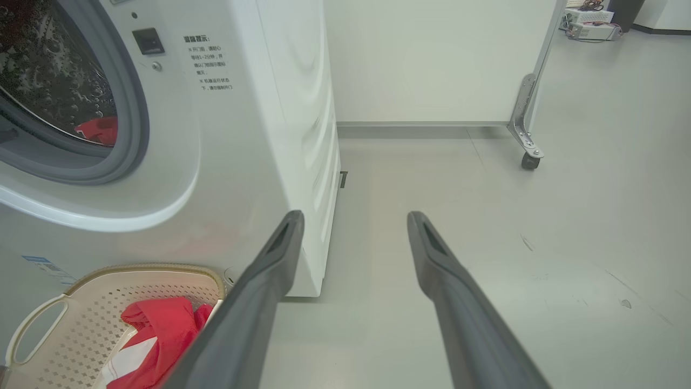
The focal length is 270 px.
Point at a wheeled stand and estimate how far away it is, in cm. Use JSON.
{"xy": [533, 154], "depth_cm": 72.7}
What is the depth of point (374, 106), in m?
0.84
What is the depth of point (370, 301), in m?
0.49
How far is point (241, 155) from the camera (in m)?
0.27
